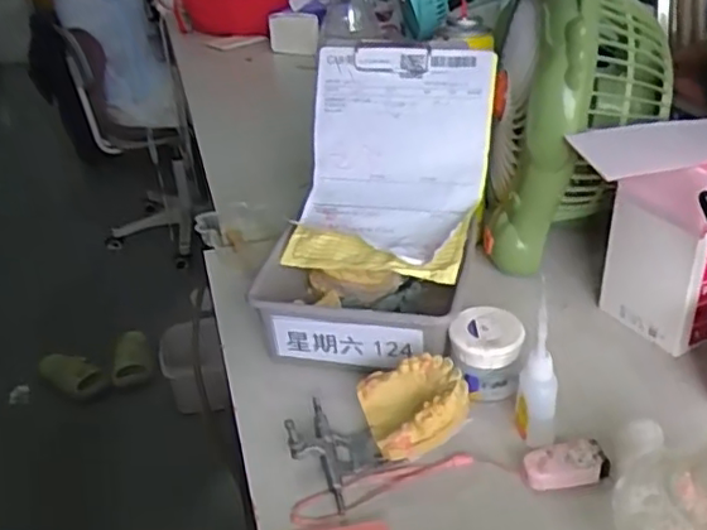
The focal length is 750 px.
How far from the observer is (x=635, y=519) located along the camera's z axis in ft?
1.224

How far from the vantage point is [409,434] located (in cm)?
44.4

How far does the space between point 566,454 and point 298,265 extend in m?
0.246

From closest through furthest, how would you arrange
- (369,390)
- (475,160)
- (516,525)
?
(516,525) < (369,390) < (475,160)

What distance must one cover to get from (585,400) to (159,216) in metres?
1.926

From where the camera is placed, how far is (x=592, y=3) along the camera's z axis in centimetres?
57.3

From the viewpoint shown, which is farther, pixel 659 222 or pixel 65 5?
pixel 65 5

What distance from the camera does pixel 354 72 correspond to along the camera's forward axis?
61.8 cm

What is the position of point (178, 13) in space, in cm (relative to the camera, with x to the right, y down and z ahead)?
(-36.4, -52.5, 155.7)

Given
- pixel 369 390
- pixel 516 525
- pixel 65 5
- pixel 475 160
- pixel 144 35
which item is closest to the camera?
pixel 516 525

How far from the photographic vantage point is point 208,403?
64.80 inches

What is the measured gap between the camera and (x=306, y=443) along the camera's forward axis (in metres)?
0.464

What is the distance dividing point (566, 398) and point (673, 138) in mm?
207

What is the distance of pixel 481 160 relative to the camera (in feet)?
1.967

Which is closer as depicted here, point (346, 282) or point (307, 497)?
point (307, 497)

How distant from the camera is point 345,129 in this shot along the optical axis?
0.627 m

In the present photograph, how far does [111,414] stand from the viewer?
5.845 feet

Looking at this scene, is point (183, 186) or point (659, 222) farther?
point (183, 186)

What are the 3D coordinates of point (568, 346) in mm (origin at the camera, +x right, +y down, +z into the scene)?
(169, 64, 587)

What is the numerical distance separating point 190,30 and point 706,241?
1.261 meters

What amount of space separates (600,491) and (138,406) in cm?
145.6

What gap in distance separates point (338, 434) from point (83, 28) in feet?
6.014

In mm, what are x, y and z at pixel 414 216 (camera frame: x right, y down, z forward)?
(48, -38, 591)
